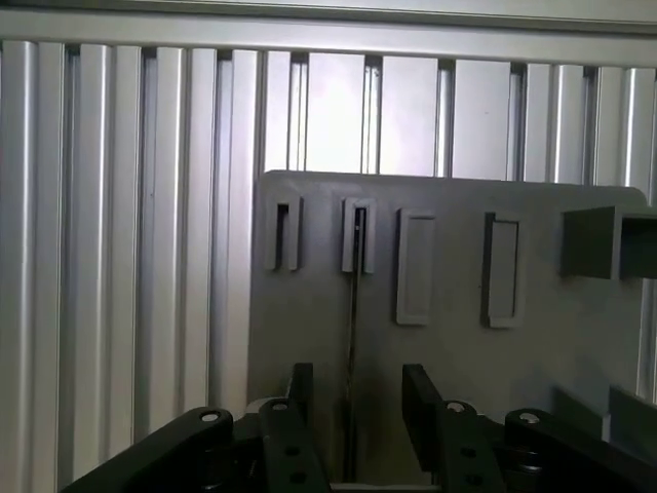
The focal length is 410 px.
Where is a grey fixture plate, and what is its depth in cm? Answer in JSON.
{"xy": [565, 333], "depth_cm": 21.3}
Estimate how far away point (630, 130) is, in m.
0.220
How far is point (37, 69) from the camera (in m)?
0.212
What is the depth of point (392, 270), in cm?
21.0
